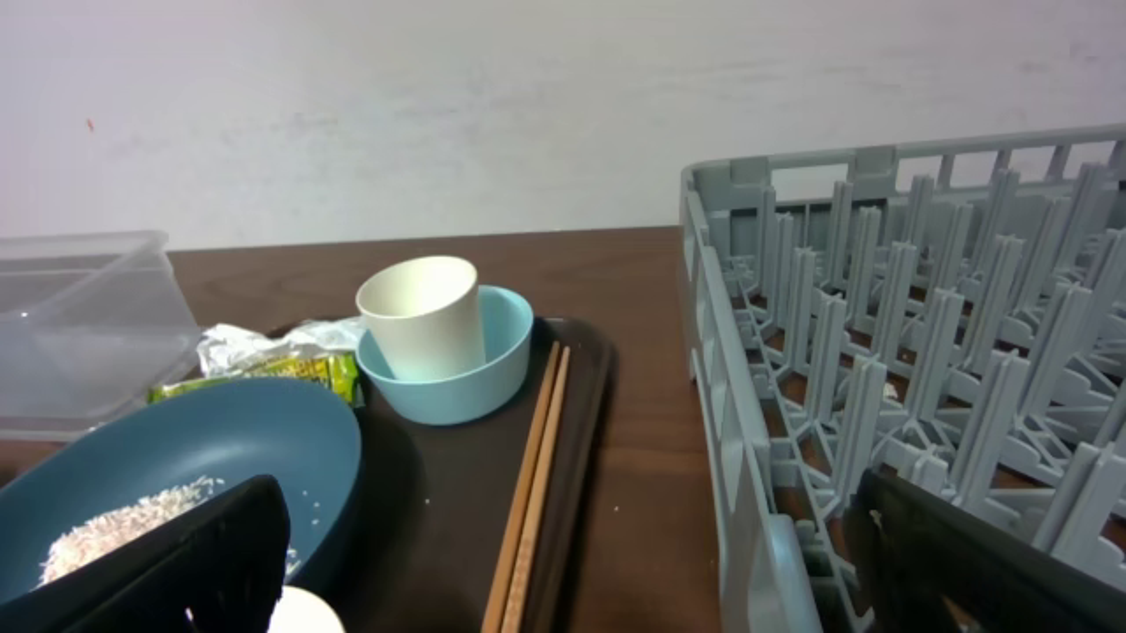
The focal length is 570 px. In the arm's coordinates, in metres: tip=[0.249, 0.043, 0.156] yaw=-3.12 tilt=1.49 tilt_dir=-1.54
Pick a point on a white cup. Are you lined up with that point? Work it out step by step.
White cup: at (423, 317)
Where the gripper would land if lowered straight down: below the picture
Error right in the picture ~ -0.090 m
Error up in the picture ~ 0.219 m
Picture right, in the arm's axes = (cos(yaw), sin(yaw)) = (cos(-3.12), sin(-3.12)) = (-1.000, -0.022)
Picture up, in the arm's axes = (-sin(yaw), cos(yaw)) = (0.022, -1.000)
Move = error right * picture right + error up * picture up = -0.090 * (-1.000, -0.022) + 0.219 * (0.022, -1.000) = (0.095, -0.217) m
New position = tip + move = (0.249, 0.043) + (0.095, -0.217) = (0.344, -0.174) m
Distance to move = sqrt(0.095**2 + (-0.217)**2) = 0.237 m
Lined up (within 0.02 m)? 0.237 >= 0.02, so no
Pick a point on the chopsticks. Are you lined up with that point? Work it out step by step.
Chopsticks: at (528, 475)
Where the gripper would land if lowered straight down: below the picture
Error right in the picture ~ -0.041 m
Error up in the picture ~ 0.169 m
Picture right, in the arm's axes = (cos(yaw), sin(yaw)) = (cos(-3.12), sin(-3.12)) = (-1.000, -0.022)
Picture up, in the arm's axes = (-sin(yaw), cos(yaw)) = (0.022, -1.000)
Move = error right * picture right + error up * picture up = -0.041 * (-1.000, -0.022) + 0.169 * (0.022, -1.000) = (0.045, -0.168) m
New position = tip + move = (0.249, 0.043) + (0.045, -0.168) = (0.294, -0.125) m
Distance to move = sqrt(0.045**2 + (-0.168)**2) = 0.174 m
Lined up (within 0.02 m)? 0.174 >= 0.02, so no
